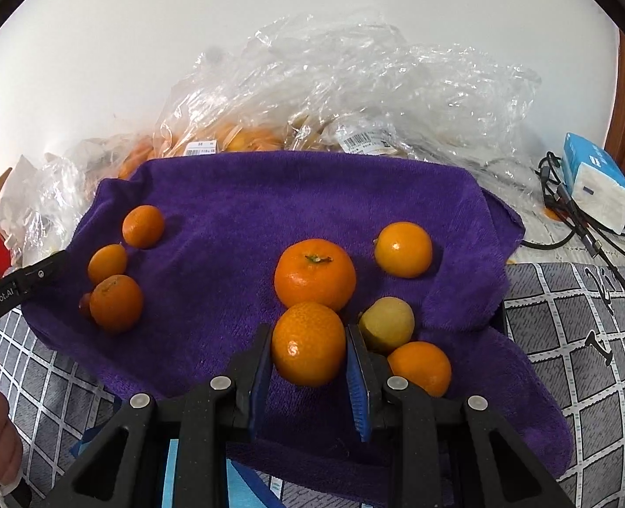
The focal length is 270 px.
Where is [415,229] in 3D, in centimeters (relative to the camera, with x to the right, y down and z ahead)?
(5.8, -1.4, 14.4)

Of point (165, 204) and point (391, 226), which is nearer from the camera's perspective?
point (391, 226)

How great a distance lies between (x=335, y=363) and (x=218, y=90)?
0.318 metres

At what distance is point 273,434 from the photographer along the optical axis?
0.341 feet

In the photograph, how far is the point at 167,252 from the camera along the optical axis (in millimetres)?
196

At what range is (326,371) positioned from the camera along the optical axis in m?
0.097

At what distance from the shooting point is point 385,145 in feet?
0.715

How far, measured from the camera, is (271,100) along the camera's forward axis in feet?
0.888

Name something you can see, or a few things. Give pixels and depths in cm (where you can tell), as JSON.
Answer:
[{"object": "bigger orange", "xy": [315, 274], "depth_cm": 12.6}, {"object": "blue tissue pack", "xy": [597, 184]}, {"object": "purple towel", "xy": [260, 193], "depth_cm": 23.0}, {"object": "yellow fruit", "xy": [387, 325], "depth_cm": 11.6}]

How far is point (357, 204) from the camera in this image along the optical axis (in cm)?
20.4

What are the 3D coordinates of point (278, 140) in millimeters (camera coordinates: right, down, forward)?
(-35, -121, 268)

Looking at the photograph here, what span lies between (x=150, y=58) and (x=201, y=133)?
186 millimetres

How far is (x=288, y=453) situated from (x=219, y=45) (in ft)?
1.343

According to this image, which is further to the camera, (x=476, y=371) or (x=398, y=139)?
(x=398, y=139)

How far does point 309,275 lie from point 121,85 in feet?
1.504

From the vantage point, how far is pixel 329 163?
0.678 feet

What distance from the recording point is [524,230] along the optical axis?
0.161 meters
